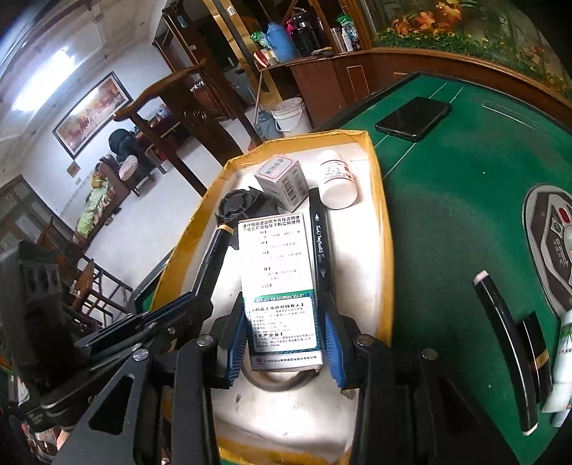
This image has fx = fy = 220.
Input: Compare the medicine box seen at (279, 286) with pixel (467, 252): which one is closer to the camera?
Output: the medicine box seen at (279, 286)
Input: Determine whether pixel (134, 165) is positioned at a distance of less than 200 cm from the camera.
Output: no
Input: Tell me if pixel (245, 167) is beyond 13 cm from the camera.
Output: yes
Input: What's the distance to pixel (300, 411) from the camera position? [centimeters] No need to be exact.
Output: around 12 cm
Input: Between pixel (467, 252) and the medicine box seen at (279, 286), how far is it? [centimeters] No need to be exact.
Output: around 16 cm
